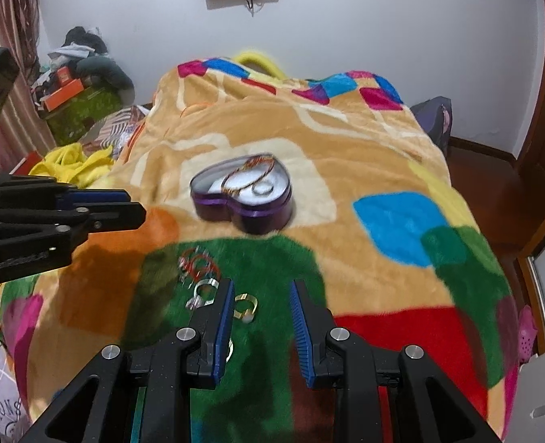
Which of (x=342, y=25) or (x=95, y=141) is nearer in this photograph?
(x=95, y=141)

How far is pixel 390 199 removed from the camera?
0.245 m

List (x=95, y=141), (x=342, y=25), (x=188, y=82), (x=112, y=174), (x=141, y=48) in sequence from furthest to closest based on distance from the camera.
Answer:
(x=141, y=48) → (x=342, y=25) → (x=95, y=141) → (x=188, y=82) → (x=112, y=174)

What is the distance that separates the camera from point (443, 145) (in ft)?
3.660

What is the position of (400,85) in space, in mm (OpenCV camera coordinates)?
(792, -828, 1215)

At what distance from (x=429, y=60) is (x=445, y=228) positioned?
58.55 inches

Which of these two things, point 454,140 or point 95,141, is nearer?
point 95,141

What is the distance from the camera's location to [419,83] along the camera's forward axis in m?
1.166

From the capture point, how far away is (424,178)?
0.864 ft

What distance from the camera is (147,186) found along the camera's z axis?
282 millimetres

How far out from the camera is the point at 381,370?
0.063 metres

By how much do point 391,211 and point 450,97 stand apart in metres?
1.613

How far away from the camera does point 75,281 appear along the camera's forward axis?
0.160 meters

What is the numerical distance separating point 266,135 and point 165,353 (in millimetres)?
319

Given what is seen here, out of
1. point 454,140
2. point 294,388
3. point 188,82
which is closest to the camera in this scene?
point 294,388

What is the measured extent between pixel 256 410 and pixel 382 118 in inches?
25.82

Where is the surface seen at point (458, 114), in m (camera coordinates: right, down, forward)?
(1.277, -0.727, 1.231)

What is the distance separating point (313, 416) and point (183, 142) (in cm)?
37.6

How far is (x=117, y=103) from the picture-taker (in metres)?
1.443

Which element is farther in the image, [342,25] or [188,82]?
[342,25]

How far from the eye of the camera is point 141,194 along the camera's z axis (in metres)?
0.249

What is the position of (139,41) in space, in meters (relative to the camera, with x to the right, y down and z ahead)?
(-0.858, -1.213, 1.156)

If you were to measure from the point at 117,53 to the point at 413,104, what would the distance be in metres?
2.040
